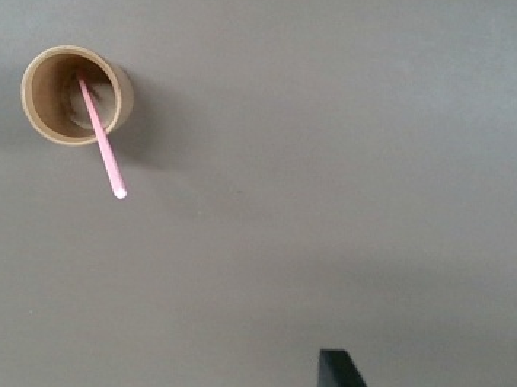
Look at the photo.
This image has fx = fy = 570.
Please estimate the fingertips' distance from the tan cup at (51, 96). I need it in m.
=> 0.402
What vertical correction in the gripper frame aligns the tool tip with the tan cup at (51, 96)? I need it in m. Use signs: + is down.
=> -0.074
